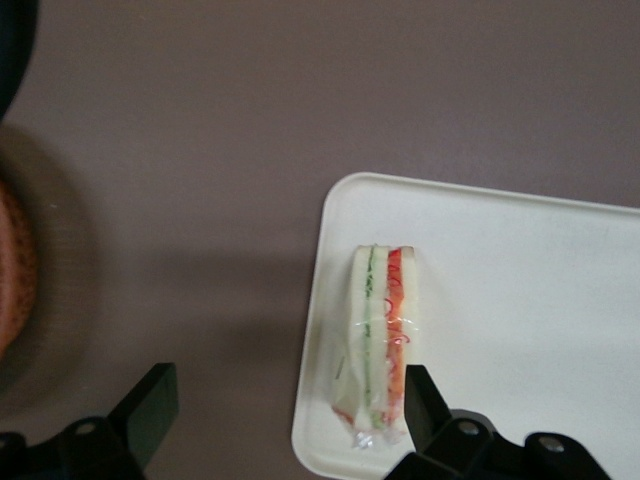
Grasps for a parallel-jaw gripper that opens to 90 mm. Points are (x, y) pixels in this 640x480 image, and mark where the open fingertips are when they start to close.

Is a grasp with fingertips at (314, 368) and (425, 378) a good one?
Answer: Yes

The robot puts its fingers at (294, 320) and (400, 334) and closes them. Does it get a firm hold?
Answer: No

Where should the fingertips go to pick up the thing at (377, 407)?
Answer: [[330, 356], [431, 361]]

